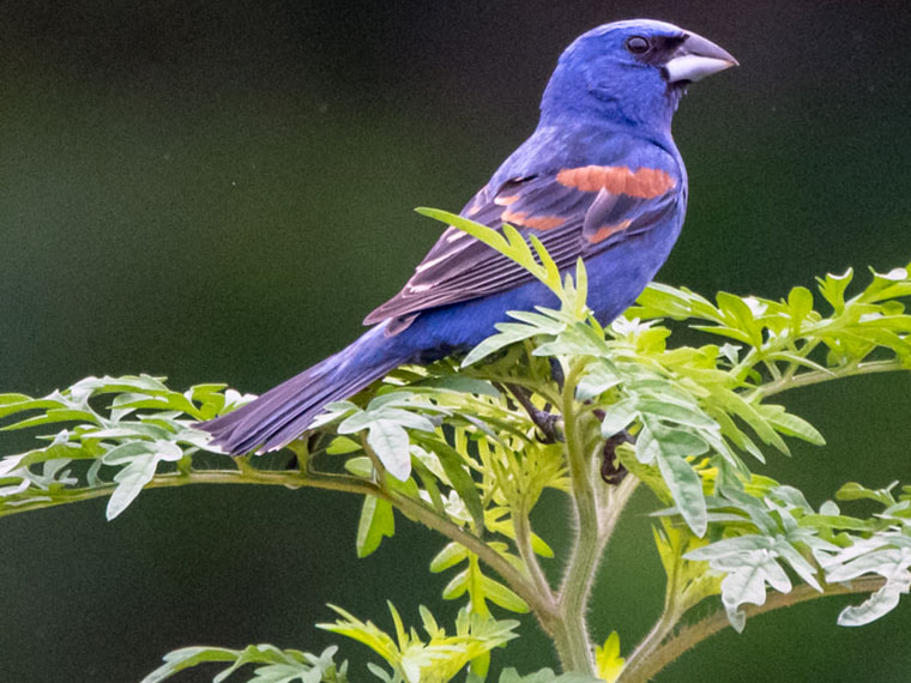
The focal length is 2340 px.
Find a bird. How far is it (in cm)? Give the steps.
Pixel: (541, 193)
Endpoints: (233, 454), (723, 50)
Span in pixels = sqrt((723 - 233)**2 + (454 - 50)**2) = 635 px
Physical span ~ 14.0 cm
Distance = focal length * physical span / span in pixels = 2340 * 14.0 / 635 = 51.6 cm
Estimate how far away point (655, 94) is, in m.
0.581
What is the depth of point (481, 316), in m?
0.466
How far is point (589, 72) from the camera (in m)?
0.583
